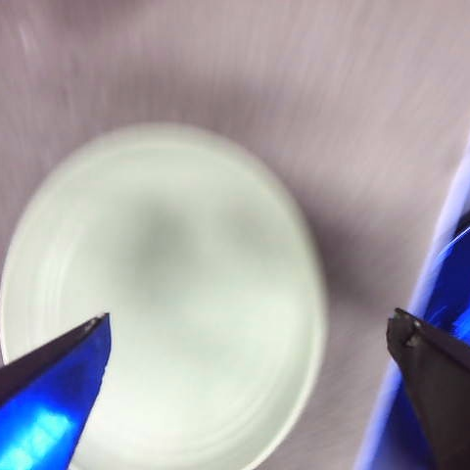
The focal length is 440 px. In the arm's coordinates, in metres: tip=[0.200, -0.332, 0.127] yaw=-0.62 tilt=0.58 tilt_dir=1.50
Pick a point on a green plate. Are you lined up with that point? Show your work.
Green plate: pixel (165, 295)
Spot straight below the gripper: (319, 310)
Offset right in the picture ~ -0.095 m
Offset up in the picture ~ 0.009 m
Picture right, in the arm's axes = (cos(yaw), sin(yaw)) = (cos(-0.62), sin(-0.62)) = (0.814, -0.581)
Picture up, in the arm's axes = (-sin(yaw), cos(yaw)) = (0.581, 0.814)
Move = offset right * picture right + offset up * picture up = -0.095 * (0.814, -0.581) + 0.009 * (0.581, 0.814) = (-0.072, 0.063) m
New position = tip + move = (0.200, -0.332) + (-0.072, 0.063) = (0.128, -0.269) m
Length of the move = sqrt((-0.072)**2 + 0.063**2) = 0.096 m
Lined up (within 0.02 m)? 0.096 >= 0.02, so no
